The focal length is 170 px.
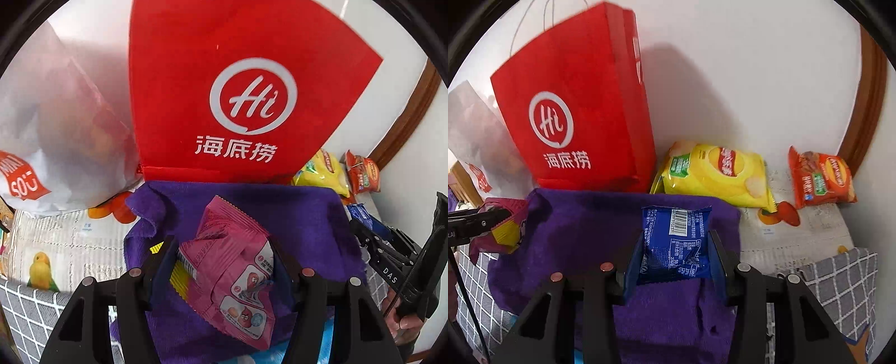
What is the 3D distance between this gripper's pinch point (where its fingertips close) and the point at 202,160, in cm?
10.4

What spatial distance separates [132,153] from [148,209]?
0.296 feet

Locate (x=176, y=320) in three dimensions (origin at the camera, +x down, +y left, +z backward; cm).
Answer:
(13.3, 4.7, -14.1)

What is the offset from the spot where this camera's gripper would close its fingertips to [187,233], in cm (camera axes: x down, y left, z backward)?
(1.4, 4.3, -8.1)

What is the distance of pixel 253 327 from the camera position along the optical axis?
0.224 feet

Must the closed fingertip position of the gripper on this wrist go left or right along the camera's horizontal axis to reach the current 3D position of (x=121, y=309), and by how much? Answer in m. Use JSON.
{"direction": "left", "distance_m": 0.038}

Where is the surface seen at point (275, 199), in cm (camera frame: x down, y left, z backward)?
(0.6, -8.3, -25.5)

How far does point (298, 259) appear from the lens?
222 mm

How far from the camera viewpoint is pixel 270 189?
9.63 inches

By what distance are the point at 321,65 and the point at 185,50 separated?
116 mm

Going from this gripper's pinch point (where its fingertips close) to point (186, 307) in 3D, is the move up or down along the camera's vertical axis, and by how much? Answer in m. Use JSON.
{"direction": "down", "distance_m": 0.090}

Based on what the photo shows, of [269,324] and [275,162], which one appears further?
[275,162]

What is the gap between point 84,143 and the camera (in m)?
0.123

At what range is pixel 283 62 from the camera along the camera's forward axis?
104 mm

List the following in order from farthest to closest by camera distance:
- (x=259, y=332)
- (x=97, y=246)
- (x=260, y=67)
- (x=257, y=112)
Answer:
(x=97, y=246) → (x=257, y=112) → (x=260, y=67) → (x=259, y=332)

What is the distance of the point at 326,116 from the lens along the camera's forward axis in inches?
5.94

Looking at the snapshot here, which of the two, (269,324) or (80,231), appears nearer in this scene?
(269,324)

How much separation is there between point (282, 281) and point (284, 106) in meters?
0.150

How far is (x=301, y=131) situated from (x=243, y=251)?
0.509ft

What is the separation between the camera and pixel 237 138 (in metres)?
0.176

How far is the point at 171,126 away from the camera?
153mm

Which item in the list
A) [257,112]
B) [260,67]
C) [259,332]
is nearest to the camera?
[259,332]

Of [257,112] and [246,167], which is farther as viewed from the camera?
[246,167]

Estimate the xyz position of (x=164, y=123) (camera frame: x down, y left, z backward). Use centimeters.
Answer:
(-6.8, 5.4, -14.8)

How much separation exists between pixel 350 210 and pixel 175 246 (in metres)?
0.211

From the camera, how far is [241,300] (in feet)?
0.245

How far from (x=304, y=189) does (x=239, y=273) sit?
9.02 inches
